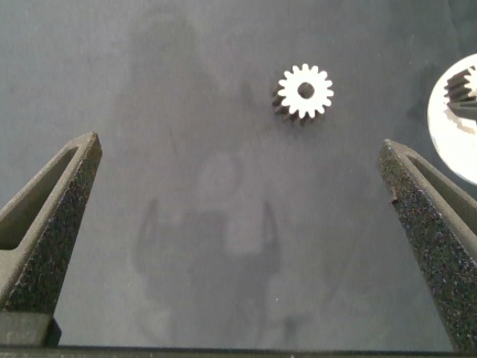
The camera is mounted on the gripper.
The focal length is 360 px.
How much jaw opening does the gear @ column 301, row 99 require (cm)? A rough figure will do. 5
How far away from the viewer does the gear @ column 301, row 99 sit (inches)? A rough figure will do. 13
